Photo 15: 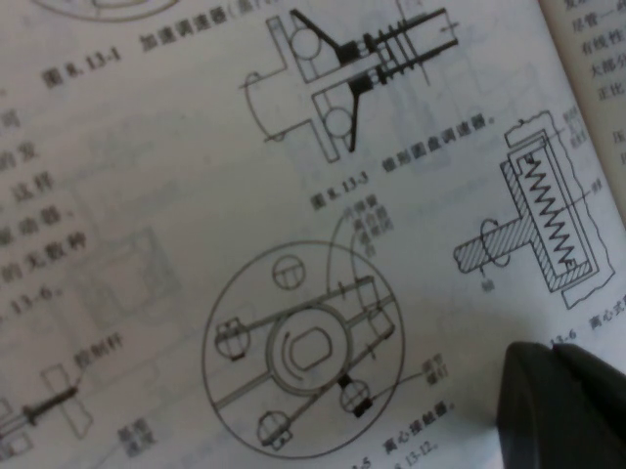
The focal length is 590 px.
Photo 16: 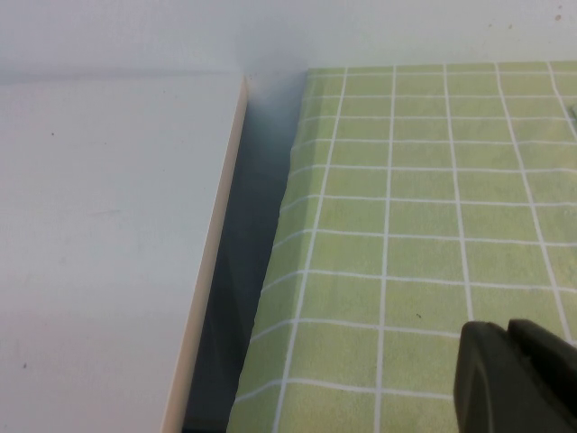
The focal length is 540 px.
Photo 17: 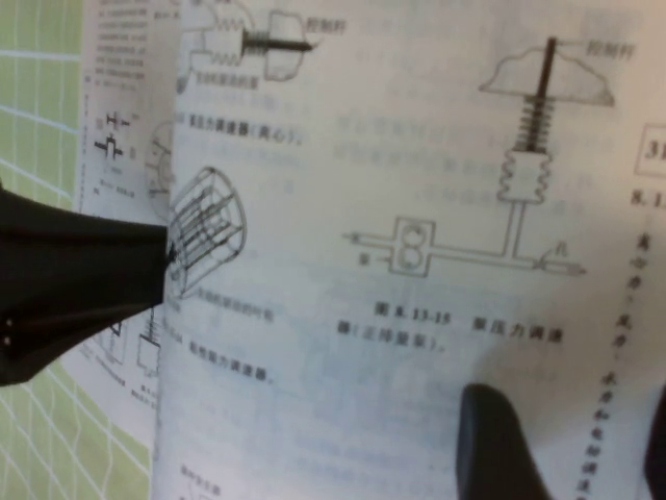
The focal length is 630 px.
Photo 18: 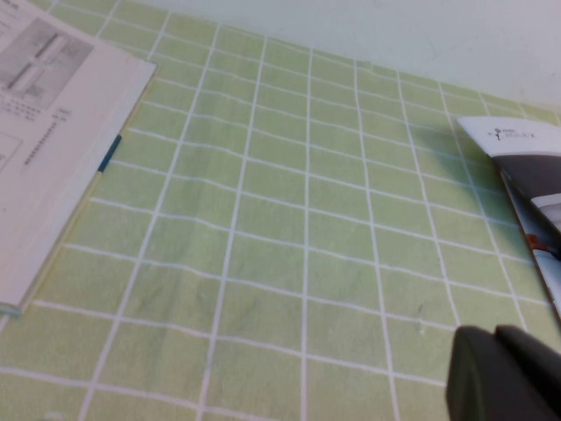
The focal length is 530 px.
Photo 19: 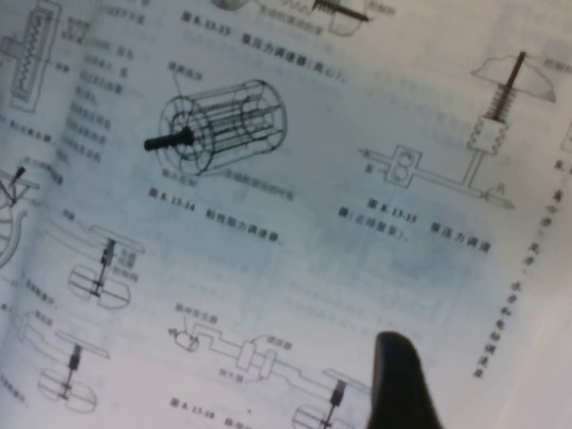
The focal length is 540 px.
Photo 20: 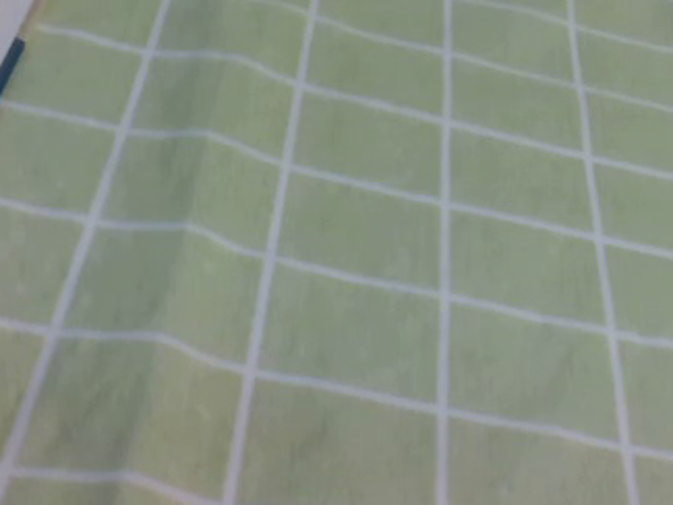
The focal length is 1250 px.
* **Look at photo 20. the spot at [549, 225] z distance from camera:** 0.377 m
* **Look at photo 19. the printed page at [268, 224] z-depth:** 0.149 m
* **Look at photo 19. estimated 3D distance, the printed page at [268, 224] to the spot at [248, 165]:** 0.017 m
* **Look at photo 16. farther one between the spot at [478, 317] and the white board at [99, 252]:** the white board at [99, 252]
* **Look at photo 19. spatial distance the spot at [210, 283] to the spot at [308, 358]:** 0.035 m
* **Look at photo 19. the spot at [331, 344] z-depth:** 0.151 m
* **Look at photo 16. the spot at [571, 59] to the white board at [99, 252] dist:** 0.482 m
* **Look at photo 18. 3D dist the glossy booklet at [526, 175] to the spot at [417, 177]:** 0.081 m
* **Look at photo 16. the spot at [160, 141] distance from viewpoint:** 0.528 m
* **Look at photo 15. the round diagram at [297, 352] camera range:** 0.110 m
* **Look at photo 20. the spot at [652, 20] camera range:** 0.479 m
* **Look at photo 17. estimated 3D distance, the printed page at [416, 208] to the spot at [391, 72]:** 0.027 m
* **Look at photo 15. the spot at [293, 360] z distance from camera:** 0.110 m
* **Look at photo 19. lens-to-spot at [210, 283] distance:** 0.153 m
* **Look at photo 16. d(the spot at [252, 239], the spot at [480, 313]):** 0.473 m
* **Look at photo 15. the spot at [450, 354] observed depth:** 0.120 m
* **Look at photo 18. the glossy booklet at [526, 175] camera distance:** 0.415 m
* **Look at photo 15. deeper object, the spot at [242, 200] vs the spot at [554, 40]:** the spot at [554, 40]
